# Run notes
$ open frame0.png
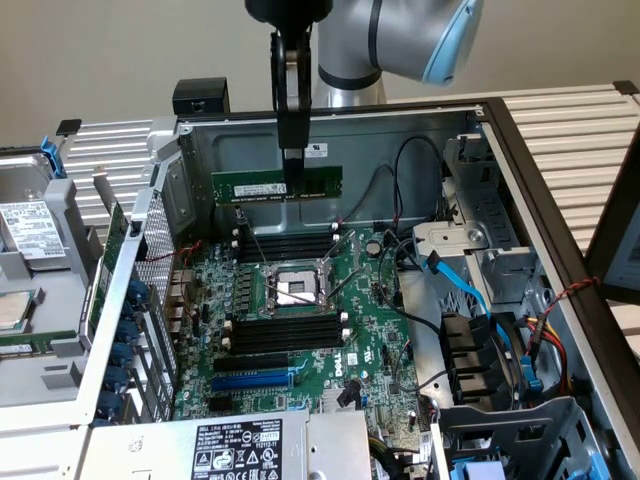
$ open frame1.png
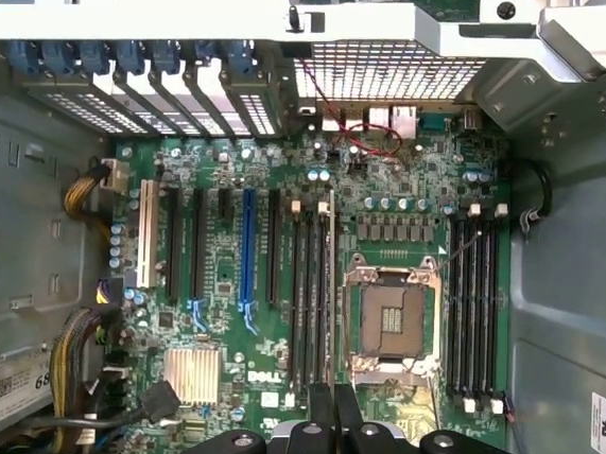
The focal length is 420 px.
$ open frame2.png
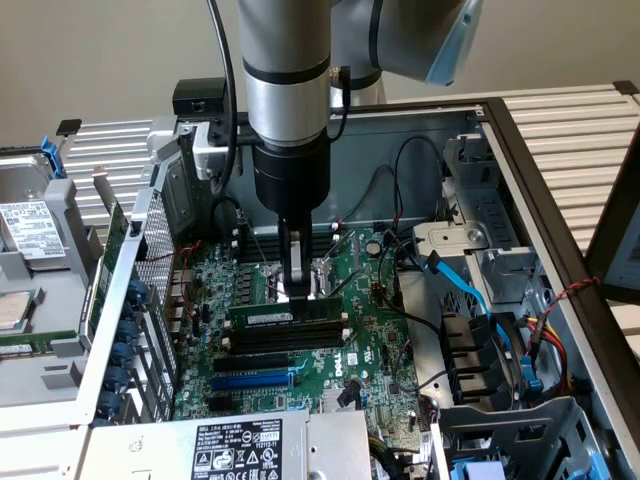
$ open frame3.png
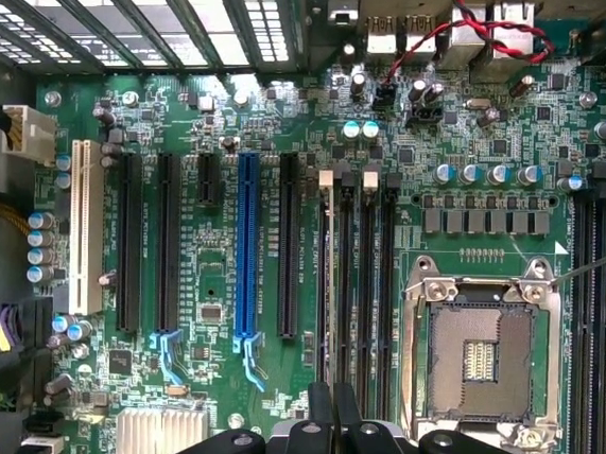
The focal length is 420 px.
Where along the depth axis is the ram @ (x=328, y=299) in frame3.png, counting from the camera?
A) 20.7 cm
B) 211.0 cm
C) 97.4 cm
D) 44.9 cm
A)
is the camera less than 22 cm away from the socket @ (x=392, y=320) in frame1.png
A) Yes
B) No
B)
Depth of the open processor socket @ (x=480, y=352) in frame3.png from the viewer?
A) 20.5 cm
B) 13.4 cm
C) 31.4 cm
A)
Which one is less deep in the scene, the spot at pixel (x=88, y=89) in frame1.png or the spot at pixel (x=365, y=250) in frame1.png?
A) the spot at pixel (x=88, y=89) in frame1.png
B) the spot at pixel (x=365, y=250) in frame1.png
A)
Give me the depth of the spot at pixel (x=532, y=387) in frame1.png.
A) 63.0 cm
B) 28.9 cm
B)
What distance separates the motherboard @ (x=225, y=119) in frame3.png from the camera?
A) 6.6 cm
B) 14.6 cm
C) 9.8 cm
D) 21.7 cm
D)
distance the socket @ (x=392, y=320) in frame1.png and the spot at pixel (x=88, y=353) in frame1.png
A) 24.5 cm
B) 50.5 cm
A)
